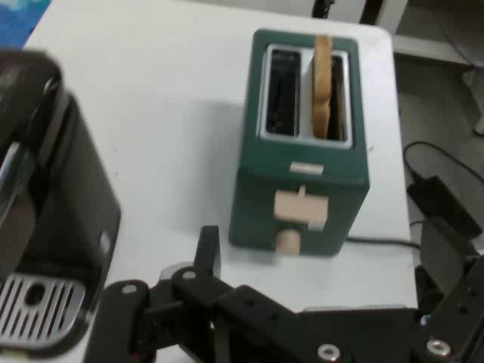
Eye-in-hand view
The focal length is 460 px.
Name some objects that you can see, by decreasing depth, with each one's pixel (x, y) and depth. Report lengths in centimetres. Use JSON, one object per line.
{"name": "black power adapter", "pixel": [433, 198], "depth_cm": 129.1}
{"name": "bread slice", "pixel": [322, 58], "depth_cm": 44.5}
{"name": "green toaster", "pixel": [296, 191], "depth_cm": 44.0}
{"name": "black coffee machine", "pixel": [60, 210], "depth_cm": 40.1}

